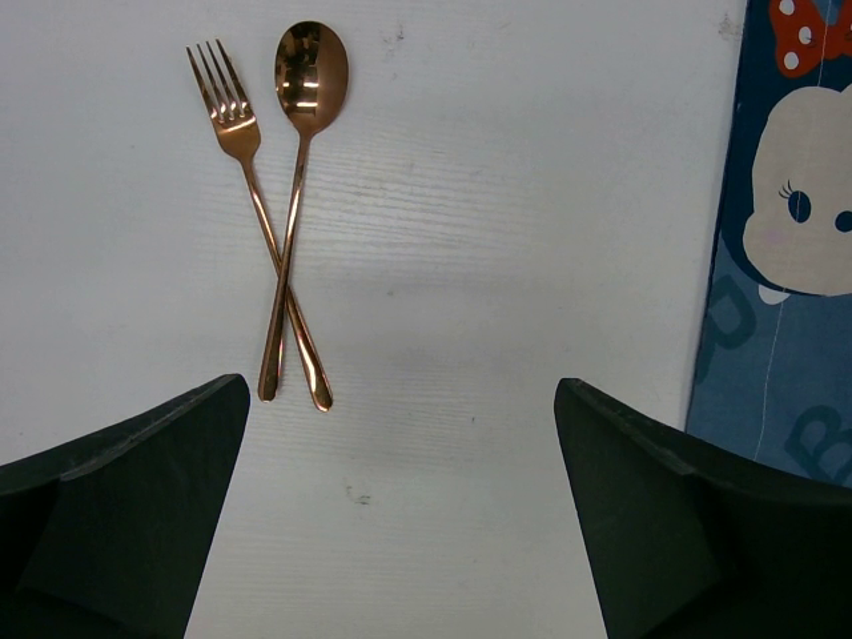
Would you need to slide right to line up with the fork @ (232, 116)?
no
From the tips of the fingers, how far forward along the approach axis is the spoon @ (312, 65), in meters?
0.191 meters ahead.
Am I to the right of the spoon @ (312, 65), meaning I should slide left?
yes
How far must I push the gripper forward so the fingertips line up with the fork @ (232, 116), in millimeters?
Roughly 191 millimeters.
